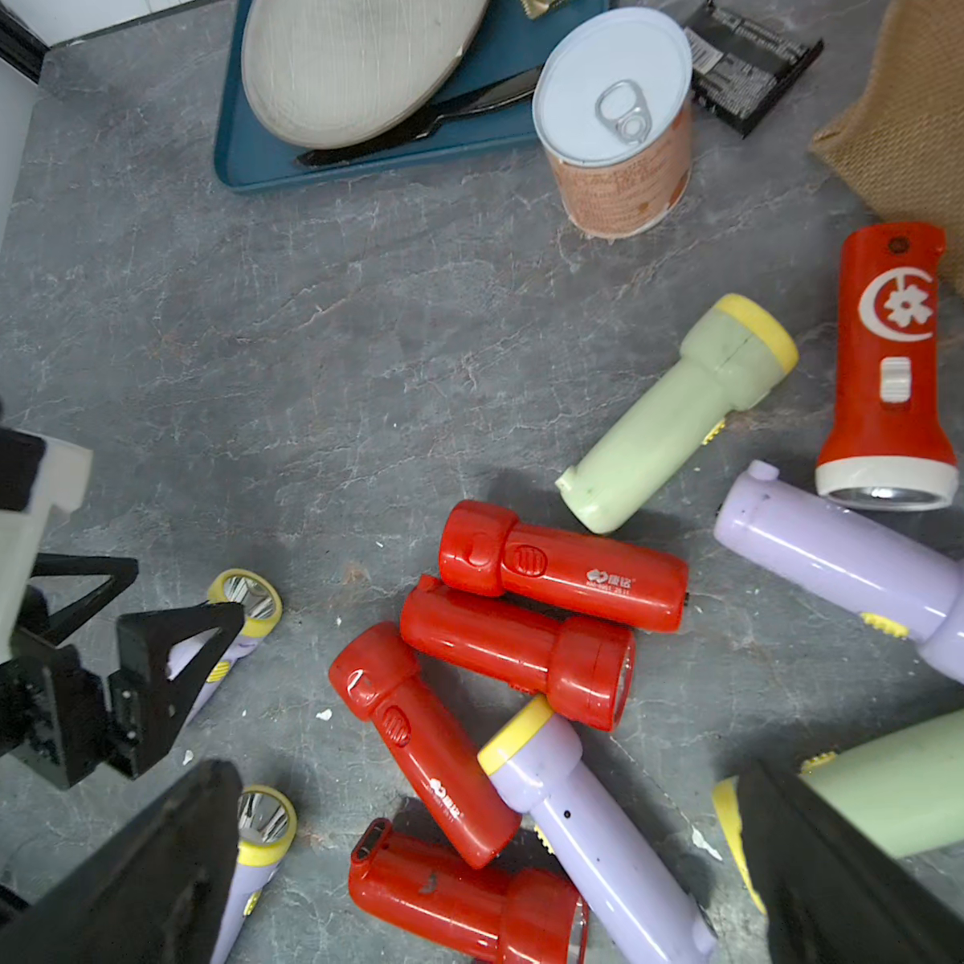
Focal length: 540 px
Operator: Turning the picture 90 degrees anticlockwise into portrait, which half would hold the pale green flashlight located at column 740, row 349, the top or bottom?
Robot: Top
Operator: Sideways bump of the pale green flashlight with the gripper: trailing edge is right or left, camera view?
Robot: Left
